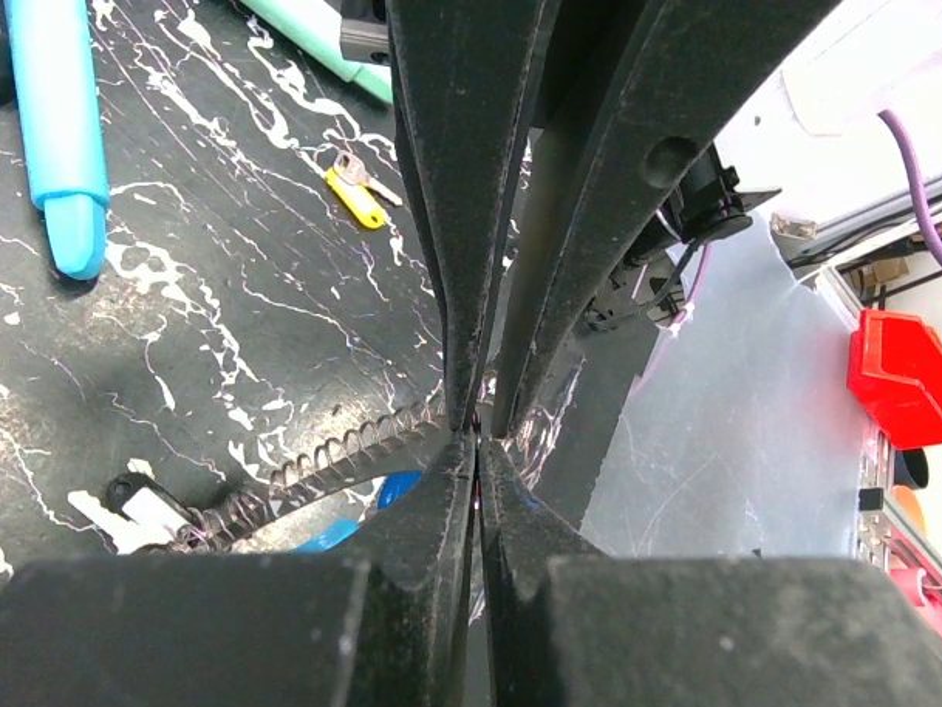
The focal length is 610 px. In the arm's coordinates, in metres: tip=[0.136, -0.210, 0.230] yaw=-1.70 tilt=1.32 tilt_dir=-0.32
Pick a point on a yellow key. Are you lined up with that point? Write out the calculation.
Yellow key: at (356, 197)
Where the gripper would land if lowered vertically: (241, 535)
Error right in the picture ≈ 0.039 m
Error up in the picture ≈ 0.220 m
Picture right, in the arm's axes = (cos(yaw), sin(yaw)) = (cos(-1.70), sin(-1.70)) = (-0.129, -0.992)
Picture up, in the arm's axes = (-sin(yaw), cos(yaw)) = (0.992, -0.129)
Move = error right × picture right + error up × picture up = 0.039 × (-0.129, -0.992) + 0.220 × (0.992, -0.129) = (0.213, -0.067) m
Target = tip + move = (0.136, -0.210) + (0.213, -0.067) = (0.349, -0.277) m
Length of the move = √(0.213² + (-0.067)²) = 0.223 m
Lined up (within 0.02 m)? 0.223 ≥ 0.02, so no
